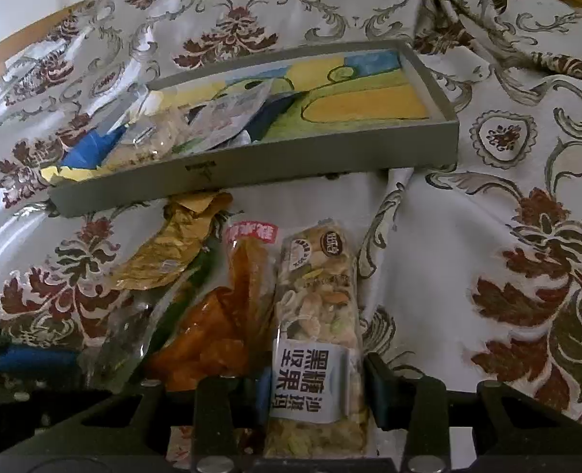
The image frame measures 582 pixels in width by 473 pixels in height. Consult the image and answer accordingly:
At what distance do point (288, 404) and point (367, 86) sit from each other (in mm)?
340

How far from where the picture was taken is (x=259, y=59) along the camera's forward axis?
43.2cm

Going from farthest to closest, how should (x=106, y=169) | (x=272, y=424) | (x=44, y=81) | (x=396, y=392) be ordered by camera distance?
(x=44, y=81) > (x=106, y=169) > (x=272, y=424) > (x=396, y=392)

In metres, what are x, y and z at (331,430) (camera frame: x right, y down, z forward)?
(0.014, 0.069, 0.114)

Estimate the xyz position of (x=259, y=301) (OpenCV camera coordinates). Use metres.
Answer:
(-0.016, 0.032, 0.179)

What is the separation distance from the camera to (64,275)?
0.25 metres

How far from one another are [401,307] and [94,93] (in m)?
0.55

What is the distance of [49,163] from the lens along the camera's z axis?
1.198ft

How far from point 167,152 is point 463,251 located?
25.9 cm

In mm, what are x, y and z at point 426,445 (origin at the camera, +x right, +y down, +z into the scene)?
(25, 39, 56)

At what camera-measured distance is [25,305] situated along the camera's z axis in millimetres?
231

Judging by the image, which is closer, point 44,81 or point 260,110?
point 260,110

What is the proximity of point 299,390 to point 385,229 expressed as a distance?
10.9cm

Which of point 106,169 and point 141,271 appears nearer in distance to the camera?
point 141,271

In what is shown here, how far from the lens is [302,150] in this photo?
0.25m

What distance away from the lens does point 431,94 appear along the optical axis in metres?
0.28

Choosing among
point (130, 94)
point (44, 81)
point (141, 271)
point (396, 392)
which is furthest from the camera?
point (44, 81)

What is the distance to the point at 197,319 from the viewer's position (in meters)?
0.18

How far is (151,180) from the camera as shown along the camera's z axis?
270mm

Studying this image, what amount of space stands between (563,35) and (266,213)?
41.5 cm

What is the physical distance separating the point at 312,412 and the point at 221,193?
17.7cm

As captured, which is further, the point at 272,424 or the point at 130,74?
the point at 130,74

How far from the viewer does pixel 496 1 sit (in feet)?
1.29
